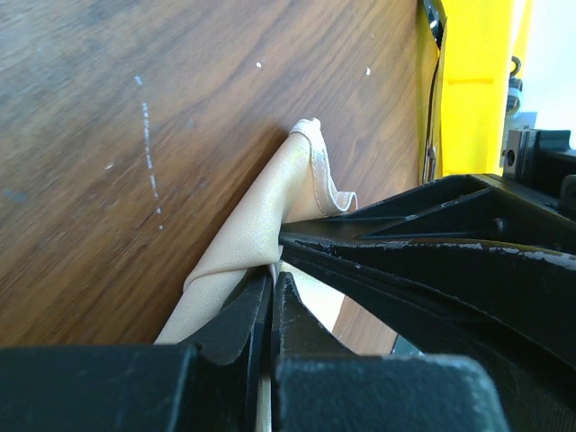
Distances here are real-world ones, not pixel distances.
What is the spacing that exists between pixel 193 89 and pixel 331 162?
10.0 centimetres

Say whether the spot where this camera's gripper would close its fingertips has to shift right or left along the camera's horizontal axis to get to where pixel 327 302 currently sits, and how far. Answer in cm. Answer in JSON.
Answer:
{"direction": "right", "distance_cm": 2.6}

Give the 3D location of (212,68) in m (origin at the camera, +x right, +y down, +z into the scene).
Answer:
(-0.027, -0.050, 0.116)

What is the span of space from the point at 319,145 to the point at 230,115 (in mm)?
41

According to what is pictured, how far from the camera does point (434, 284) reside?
3.80 inches

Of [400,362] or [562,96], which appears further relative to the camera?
[562,96]

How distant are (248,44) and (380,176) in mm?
160

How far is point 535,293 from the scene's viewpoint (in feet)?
0.24

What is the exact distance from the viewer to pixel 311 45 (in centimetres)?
16.1

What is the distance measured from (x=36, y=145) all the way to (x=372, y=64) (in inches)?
7.62

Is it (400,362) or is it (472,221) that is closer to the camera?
(400,362)

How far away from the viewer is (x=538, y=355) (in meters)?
0.08

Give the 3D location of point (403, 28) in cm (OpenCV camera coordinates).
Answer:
(8.0, -13.8, 25.2)

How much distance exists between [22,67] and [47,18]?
0.01 meters

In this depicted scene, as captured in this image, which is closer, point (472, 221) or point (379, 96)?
point (472, 221)

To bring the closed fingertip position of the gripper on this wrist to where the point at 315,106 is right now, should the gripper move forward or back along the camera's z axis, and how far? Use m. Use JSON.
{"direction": "forward", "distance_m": 0.024}

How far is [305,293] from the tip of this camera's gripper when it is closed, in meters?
0.03

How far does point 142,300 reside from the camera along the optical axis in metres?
0.11

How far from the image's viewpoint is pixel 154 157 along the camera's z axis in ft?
0.34

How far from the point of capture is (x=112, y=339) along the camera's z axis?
0.332 feet

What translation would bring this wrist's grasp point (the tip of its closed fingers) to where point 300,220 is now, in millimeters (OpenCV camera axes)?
(11, -24, 1)

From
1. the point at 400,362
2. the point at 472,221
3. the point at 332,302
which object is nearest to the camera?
the point at 400,362

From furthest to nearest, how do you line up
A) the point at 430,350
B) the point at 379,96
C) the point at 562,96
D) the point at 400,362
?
the point at 562,96, the point at 379,96, the point at 430,350, the point at 400,362

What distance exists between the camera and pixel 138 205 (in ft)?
0.33

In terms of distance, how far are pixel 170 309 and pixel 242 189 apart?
0.05 metres

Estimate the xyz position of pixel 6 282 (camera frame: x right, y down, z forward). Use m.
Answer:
(-0.064, 0.014, 0.078)

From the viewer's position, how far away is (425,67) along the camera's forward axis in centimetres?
31.1
